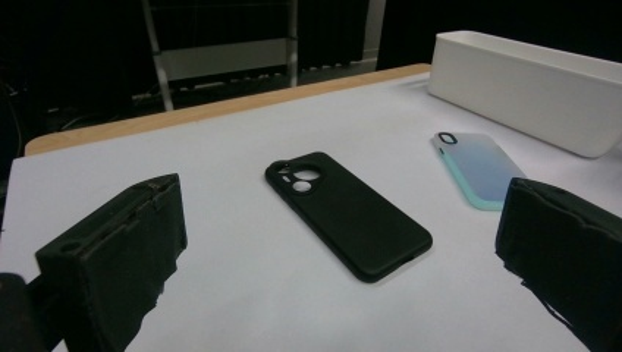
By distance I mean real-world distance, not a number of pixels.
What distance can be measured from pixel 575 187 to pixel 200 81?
208.0 cm

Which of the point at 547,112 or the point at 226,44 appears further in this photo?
the point at 226,44

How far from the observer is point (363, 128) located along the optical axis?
436 millimetres

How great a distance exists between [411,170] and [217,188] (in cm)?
20.9

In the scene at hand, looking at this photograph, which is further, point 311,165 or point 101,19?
point 101,19

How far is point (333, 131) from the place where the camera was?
1.402 feet

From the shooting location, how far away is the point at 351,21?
2.500m

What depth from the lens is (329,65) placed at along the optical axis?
260.8 centimetres

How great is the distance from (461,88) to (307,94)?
25.7cm

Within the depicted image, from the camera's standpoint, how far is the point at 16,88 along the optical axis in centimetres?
142.8

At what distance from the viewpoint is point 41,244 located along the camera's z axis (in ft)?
0.816

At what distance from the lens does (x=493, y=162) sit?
37.0cm

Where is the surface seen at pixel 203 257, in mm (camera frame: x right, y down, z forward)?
(-83, 63, 245)

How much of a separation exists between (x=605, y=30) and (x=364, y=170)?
100.1 centimetres

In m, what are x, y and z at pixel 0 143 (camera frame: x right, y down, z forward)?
(-1.096, -0.118, 1.119)

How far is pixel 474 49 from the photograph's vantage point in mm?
455

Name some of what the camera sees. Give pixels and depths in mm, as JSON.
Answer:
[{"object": "long white bin", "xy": [522, 82], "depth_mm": 418}, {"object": "pastel pink-to-blue phone case", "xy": [476, 167], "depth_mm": 360}, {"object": "black phone case", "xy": [348, 213], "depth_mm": 280}]

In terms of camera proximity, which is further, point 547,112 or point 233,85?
point 233,85
